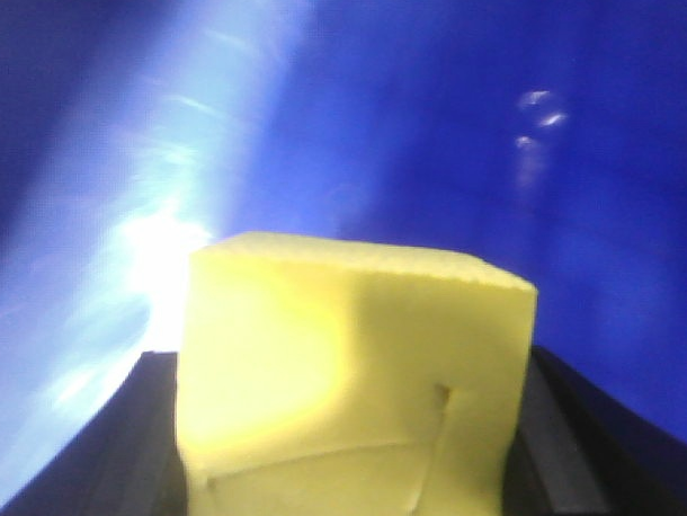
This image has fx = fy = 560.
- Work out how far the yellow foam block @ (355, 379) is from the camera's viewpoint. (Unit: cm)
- The yellow foam block @ (355, 379) sits about 8.4 cm away.
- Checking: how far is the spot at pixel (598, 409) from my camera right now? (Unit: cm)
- The depth is 8.5 cm.
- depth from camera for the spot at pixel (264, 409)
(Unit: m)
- Estimated at 0.083 m.
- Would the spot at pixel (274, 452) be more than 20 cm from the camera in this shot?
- No
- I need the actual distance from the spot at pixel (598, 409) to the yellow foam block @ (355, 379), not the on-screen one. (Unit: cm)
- Around 3.7 cm, point to point.
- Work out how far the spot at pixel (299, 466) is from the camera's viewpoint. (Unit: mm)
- About 83 mm from the camera.
